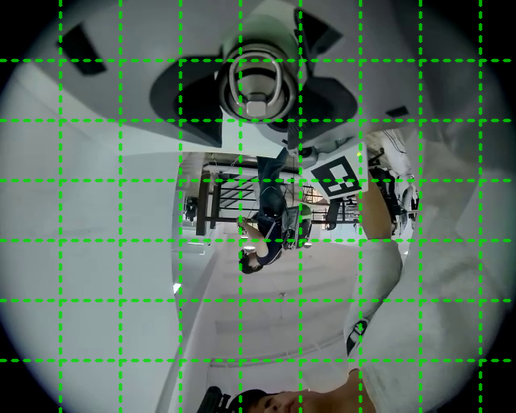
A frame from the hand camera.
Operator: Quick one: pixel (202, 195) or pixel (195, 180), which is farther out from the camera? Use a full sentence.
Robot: Of pixel (195, 180) and pixel (202, 195), the one farther from the camera is pixel (195, 180).
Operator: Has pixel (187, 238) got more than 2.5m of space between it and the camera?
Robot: yes
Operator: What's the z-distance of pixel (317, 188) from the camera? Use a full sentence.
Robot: The estimated depth of pixel (317, 188) from the camera is 0.16m.
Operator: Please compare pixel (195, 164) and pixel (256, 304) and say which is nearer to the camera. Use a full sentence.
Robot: Looking at pixel (195, 164) and pixel (256, 304), what sits nearer the lens is pixel (195, 164).
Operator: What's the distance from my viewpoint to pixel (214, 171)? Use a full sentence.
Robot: The z-distance from the camera to pixel (214, 171) is 2.20m.
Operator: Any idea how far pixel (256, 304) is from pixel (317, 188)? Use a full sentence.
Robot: From pixel (256, 304) to pixel (317, 188) it is 3.95m.
